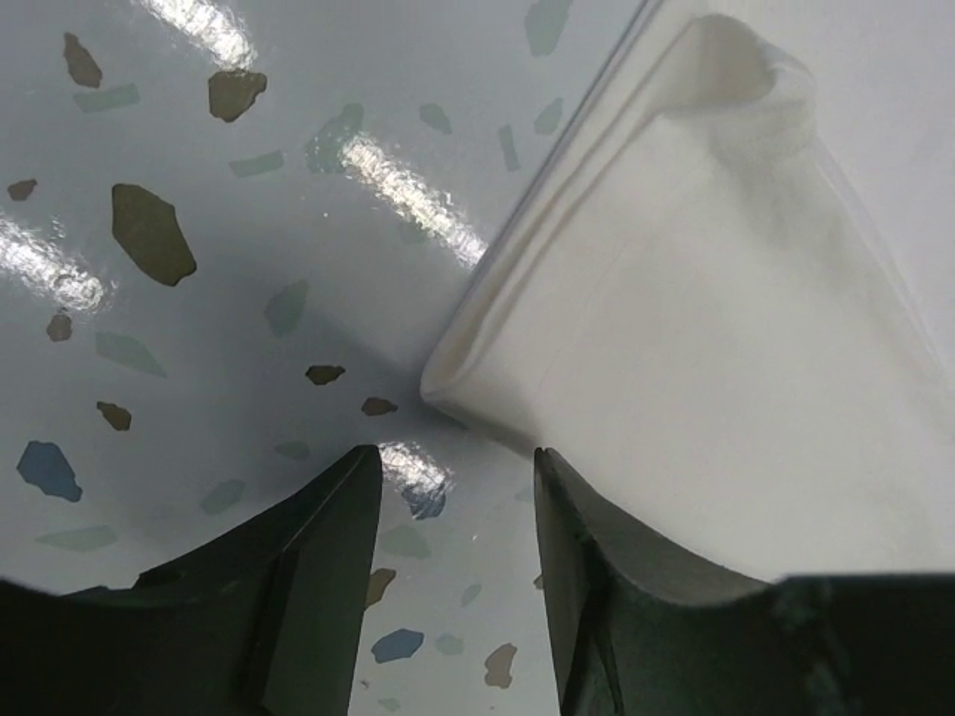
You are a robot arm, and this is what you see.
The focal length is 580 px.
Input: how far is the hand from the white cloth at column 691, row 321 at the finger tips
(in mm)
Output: 85 millimetres
